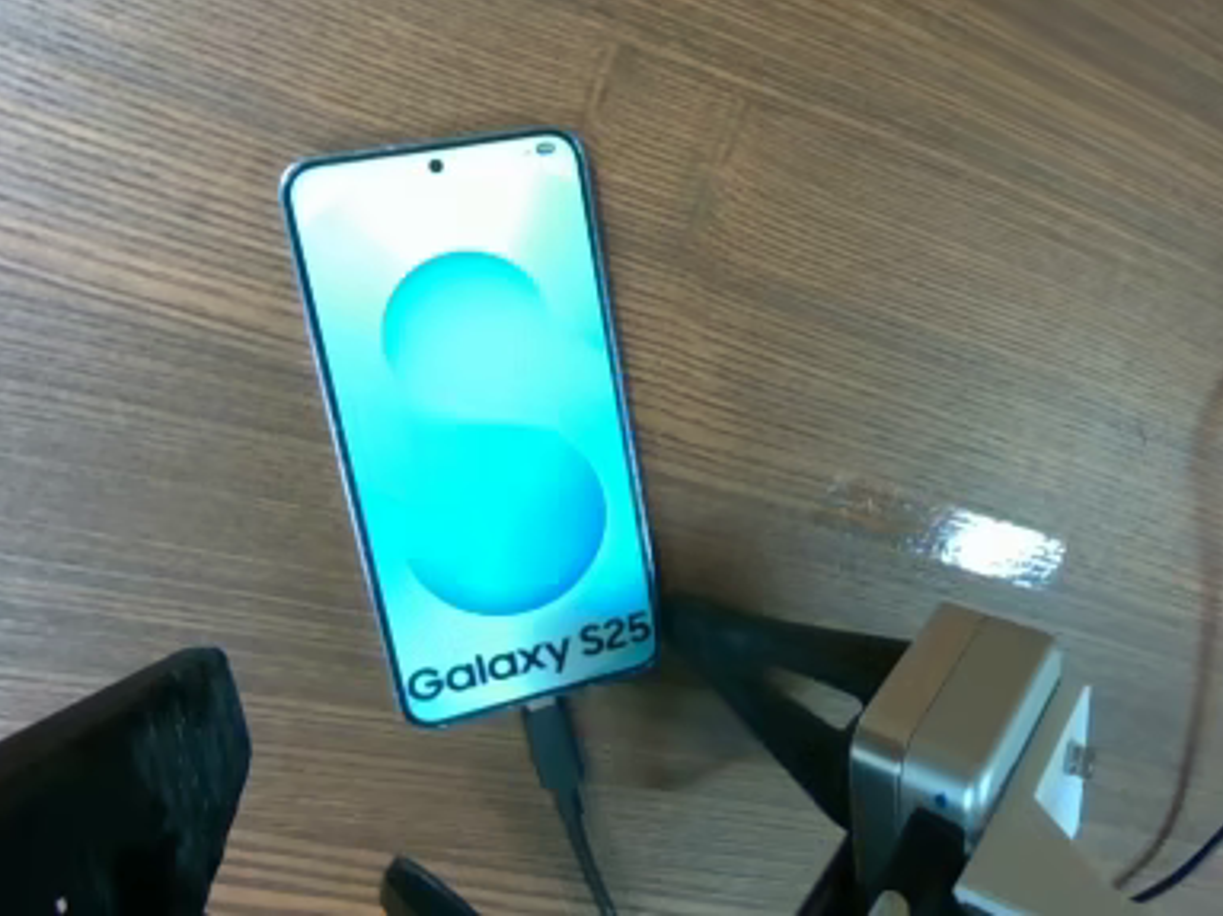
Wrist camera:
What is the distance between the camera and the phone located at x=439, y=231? Relative to the camera, the phone located at x=439, y=231 sits at a depth of 9.7 inches.
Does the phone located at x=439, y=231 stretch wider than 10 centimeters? Nope.
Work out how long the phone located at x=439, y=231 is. The length of the phone located at x=439, y=231 is about 5.7 inches.
